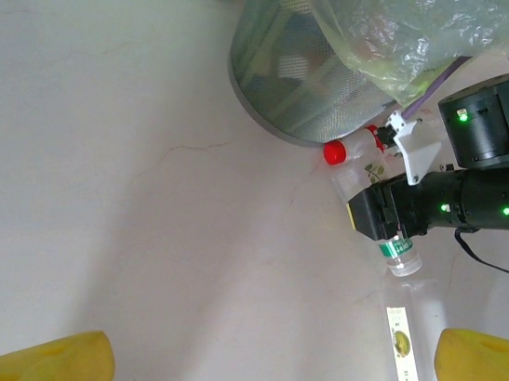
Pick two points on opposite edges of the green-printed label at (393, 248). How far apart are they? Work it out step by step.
True size ~ 3.4 cm
Edges: (382, 253), (411, 242)
Size in the image = sqrt((411 - 382)**2 + (253 - 242)**2) = 31 px
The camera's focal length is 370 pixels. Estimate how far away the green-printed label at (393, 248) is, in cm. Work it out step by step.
Depth = focal length * true size / size in the image = 370 * 3.4 / 31 = 40.6 cm
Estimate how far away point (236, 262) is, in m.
0.412
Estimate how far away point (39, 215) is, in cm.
35.0
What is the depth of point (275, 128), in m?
0.461
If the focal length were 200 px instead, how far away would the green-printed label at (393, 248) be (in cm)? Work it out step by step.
Depth = focal length * true size / size in the image = 200 * 3.4 / 31 = 21.9 cm
